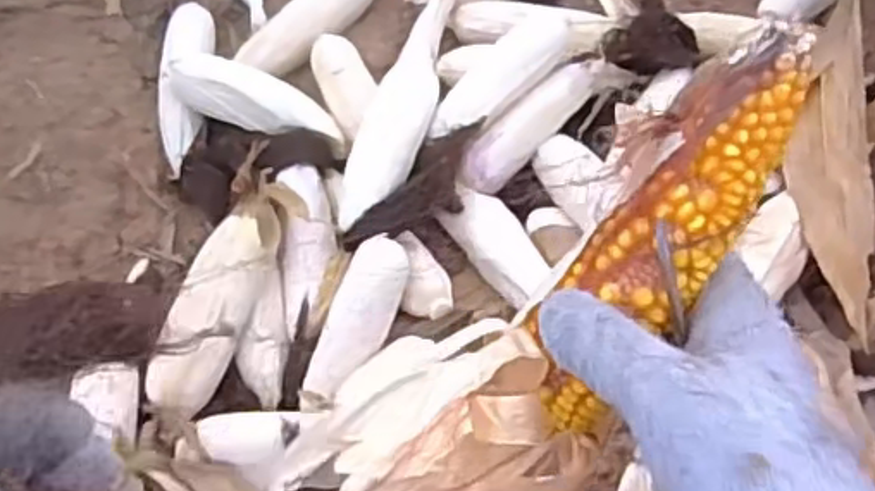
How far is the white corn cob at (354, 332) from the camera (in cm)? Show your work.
Edge pixels: (390, 238), (318, 407)
True size ≈ 15.9 cm
Size in the image = √((390 − 318)² + (407 − 238)²) = 184 px
Focal length ≈ 990 px
Depth = focal length × true size / size in the image = 990 × 15.9 / 184 = 85.5 cm
